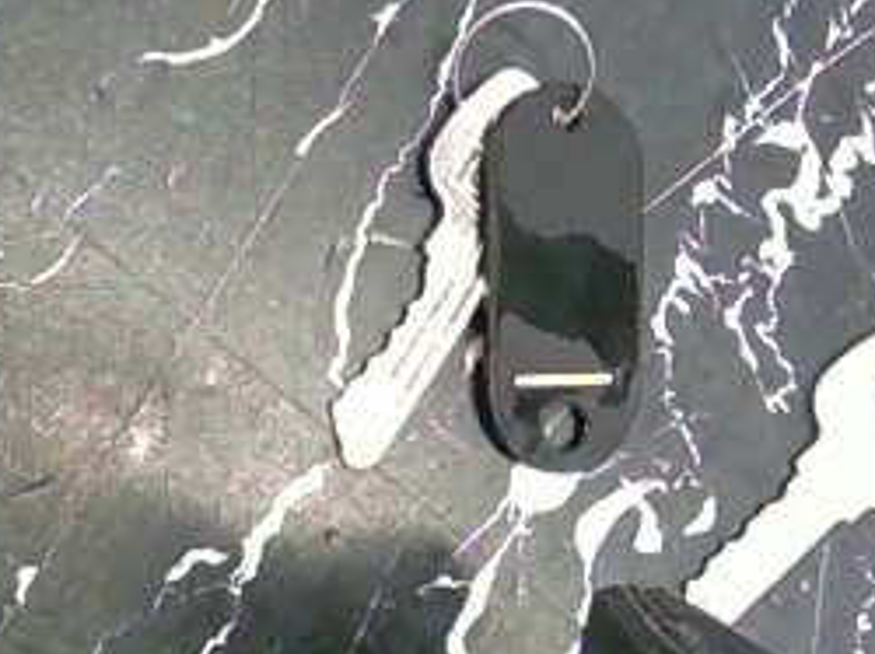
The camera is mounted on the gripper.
Sweeping the black-tagged key at column 558, row 176 farther from the bare metal key at column 372, row 407: fingers go on which side of the black-tagged key at column 558, row 176, right or left, in the camera view?
left
If the bare metal key at column 372, row 407 is struck on the side facing toward the black-tagged key at column 558, row 176, which way does it get knocked from the camera's view, right or left?
left
